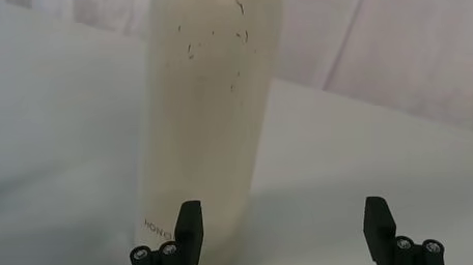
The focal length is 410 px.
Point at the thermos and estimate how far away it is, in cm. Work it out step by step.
Pixel: (211, 75)
Endpoints: (146, 62), (272, 75)
Size in the image = √((272 − 146)² + (75 − 62)²) = 127 px
Actual size ≈ 6.2 cm
Depth = focal length × actual size / size in the image = 410 × 6.2 / 127 = 20.0 cm
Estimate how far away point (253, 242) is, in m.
0.278
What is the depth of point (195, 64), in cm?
18.2
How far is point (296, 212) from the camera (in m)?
0.313
